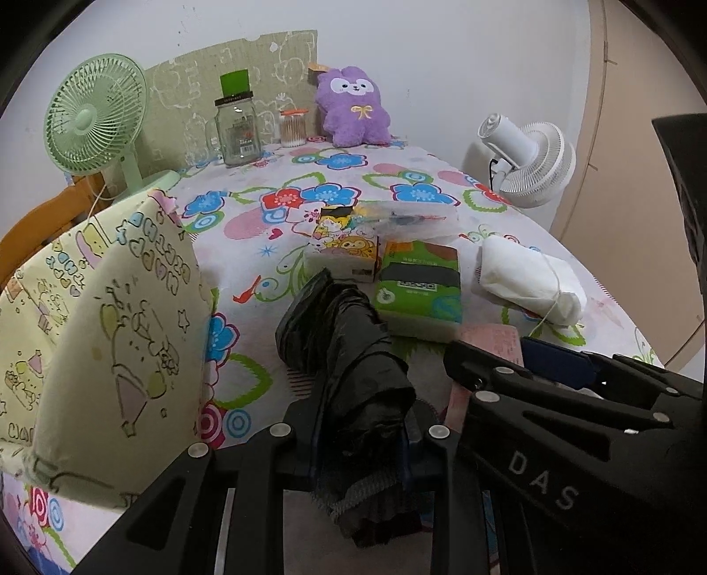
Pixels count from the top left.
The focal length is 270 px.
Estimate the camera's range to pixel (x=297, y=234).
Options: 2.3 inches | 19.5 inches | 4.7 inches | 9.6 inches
9.6 inches
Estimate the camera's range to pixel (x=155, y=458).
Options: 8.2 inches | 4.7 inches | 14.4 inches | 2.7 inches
2.7 inches
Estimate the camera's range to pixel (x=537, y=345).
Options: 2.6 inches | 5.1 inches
5.1 inches
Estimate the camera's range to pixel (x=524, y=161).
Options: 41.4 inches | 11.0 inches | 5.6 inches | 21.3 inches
21.3 inches
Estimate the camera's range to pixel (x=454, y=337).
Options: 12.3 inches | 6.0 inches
6.0 inches
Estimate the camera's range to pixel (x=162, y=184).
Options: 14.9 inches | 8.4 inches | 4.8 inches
14.9 inches
